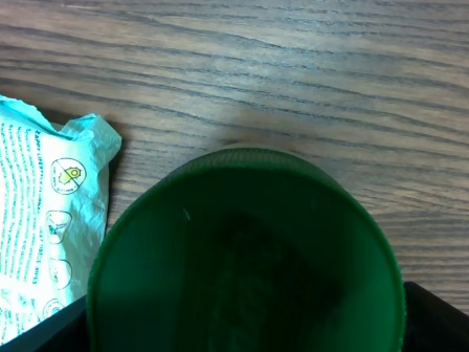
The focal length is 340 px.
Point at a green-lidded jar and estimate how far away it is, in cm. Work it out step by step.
Position in the image: (244, 276)
Edges: (98, 255), (393, 255)
Apparent size = 393 - 98 = 295 px
Physical size ≈ 5.7 cm
Depth = focal length × physical size / apparent size = 340 × 5.7 / 295 = 6.6 cm
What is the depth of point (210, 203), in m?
0.064
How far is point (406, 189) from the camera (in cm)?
15.2
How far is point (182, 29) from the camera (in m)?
0.140
